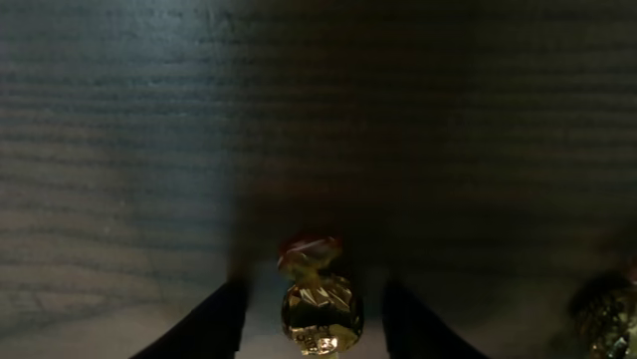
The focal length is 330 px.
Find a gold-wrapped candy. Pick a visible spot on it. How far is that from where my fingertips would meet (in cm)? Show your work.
Where the fingertips would meet: at (320, 279), depth ~ 9.8 cm
Gold-wrapped candy: at (321, 313), depth ~ 8.3 cm
Ahead = object depth - fingertip depth = 8.3 - 9.8 = -1.5 cm
Right of the fingertips ~ 0.0 cm
Down from the fingertips ~ 0.4 cm
Distance = sqrt(ahead**2 + right**2 + down**2) = sqrt((-1.5)**2 + 0.0**2 + 0.4**2) = 1.6 cm
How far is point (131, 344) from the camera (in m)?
0.11
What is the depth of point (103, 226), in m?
0.09
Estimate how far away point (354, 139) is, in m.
0.07
